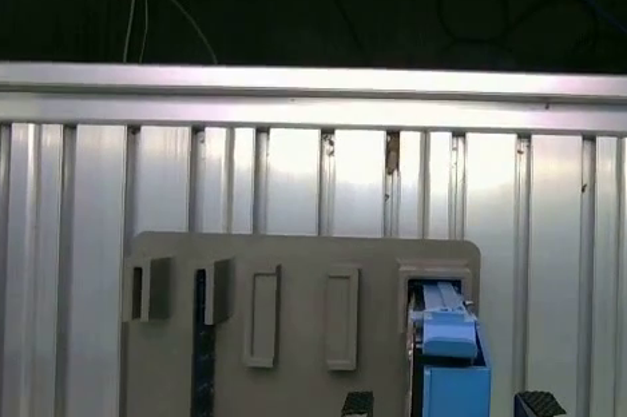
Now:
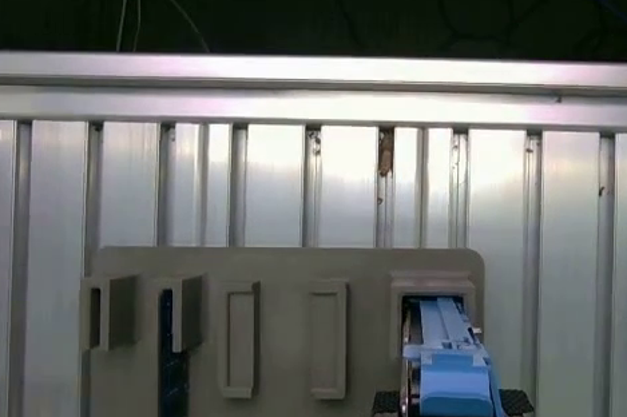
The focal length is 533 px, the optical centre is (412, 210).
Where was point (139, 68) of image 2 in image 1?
[173, 77]
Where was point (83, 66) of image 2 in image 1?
[122, 75]
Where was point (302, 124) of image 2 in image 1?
[318, 128]
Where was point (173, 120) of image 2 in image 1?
[202, 125]
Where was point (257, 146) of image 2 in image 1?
[277, 147]
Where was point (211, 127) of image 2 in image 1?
[237, 131]
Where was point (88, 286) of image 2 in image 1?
[131, 265]
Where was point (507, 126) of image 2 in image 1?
[500, 130]
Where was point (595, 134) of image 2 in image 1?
[578, 137]
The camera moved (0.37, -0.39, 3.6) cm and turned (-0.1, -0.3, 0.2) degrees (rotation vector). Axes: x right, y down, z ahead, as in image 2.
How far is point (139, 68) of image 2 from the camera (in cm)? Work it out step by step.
In image 1: (173, 77)
Lens distortion: small
With the camera's turn undone = (173, 77) rotated by (0.1, 0.3, -0.2) degrees = (176, 77)
Shift in x = 176 - 139 = 37 px
Pixels from centre = 176 - 412 = -236 px
Depth = (focal length * move right - pixels from centre * move ahead) / shift = (533 * 0.37 - (-236) * 3.6) / 37 = (197.21 - (-849.6)) / 37 = 1046.81 / 37 = 28.3 cm
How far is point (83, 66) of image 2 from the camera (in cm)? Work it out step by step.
In image 1: (122, 75)
Lens distortion: small
With the camera's turn undone = (122, 75) rotated by (0.1, 0.3, -0.2) degrees = (125, 75)
Shift in x = 125 - 83 = 42 px
Pixels from centre = 125 - 412 = -287 px
Depth = (focal length * move right - pixels from centre * move ahead) / shift = (533 * 0.37 - (-287) * 3.6) / 42 = (197.21 - (-1033.2)) / 42 = 1230.41 / 42 = 29.3 cm
